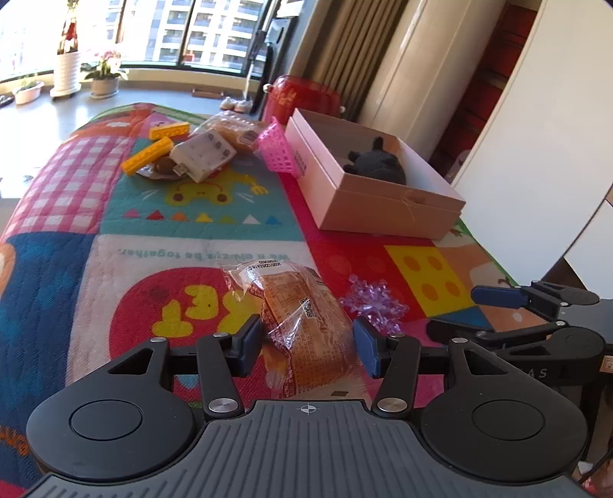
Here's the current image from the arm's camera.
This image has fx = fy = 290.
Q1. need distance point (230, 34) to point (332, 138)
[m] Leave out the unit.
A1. 2.694

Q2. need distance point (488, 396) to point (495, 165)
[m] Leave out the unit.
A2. 0.903

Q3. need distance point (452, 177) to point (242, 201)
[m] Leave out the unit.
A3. 1.123

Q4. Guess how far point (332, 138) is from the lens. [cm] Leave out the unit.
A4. 43.8

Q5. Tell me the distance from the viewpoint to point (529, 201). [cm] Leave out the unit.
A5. 62.0

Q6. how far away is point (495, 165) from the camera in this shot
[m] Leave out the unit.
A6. 0.723

